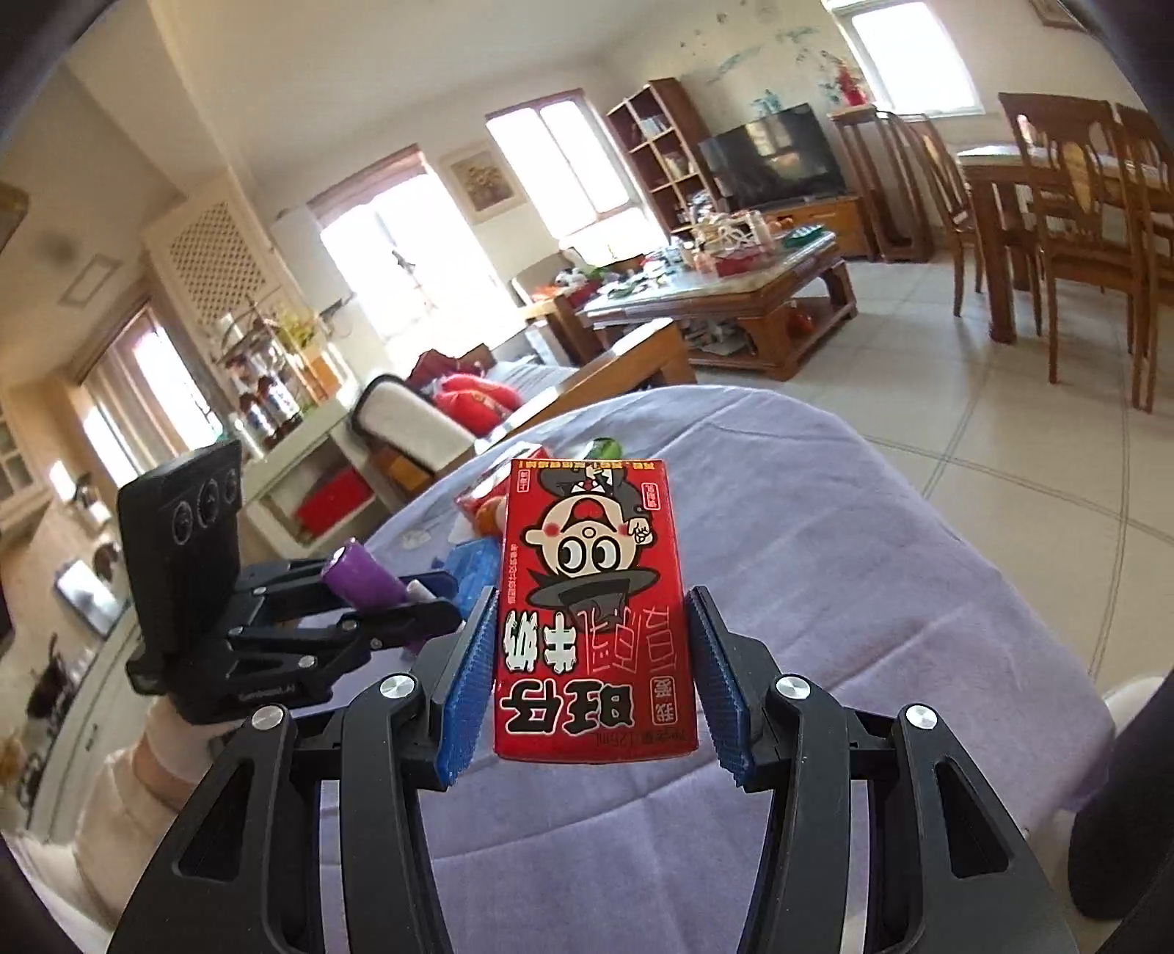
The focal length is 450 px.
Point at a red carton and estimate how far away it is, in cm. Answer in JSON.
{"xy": [593, 637], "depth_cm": 10.1}
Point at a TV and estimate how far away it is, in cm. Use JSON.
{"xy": [772, 160], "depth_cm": 252.7}
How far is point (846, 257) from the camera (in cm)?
241.5
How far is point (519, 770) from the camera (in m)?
0.181
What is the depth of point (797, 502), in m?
0.236
